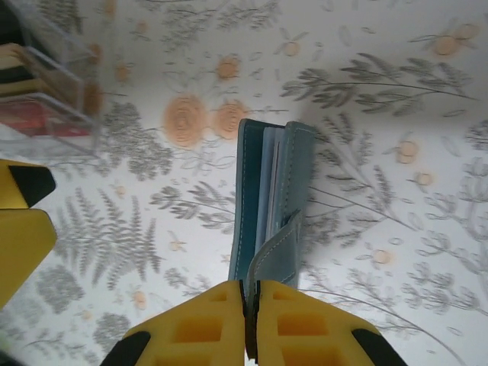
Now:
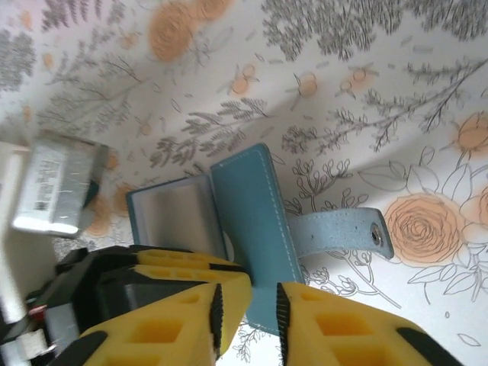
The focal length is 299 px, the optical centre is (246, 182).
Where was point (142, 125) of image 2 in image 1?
[287, 41]
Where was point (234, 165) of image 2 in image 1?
moved
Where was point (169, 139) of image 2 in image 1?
[319, 72]
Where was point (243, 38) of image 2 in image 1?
out of view
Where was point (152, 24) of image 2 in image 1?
out of view
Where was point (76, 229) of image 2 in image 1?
moved
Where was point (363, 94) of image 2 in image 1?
out of view
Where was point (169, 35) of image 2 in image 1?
out of view
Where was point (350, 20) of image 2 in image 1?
out of view
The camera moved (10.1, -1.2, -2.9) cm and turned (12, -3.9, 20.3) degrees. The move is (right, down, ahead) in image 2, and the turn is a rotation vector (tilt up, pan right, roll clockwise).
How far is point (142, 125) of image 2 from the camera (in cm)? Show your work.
Match in image 1: (287, 41)
Lens distortion: small
Without the rotation = (287, 41) rotated by (-12, 3.9, -20.3) degrees = (266, 102)
Parallax in x = 266 - 142 = 124 px
Pixels from centre = 266 - 246 = 20 px
Depth = (focal length * move right - pixels from centre * move ahead) / parallax = (299 * 10.1 - 20 * (-2.9)) / 124 = (3019.9 - (-58)) / 124 = 3077.9 / 124 = 24.8 cm
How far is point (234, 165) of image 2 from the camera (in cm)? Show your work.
Match in image 1: it moved, so can't triangulate
Depth ≈ 17.1 cm
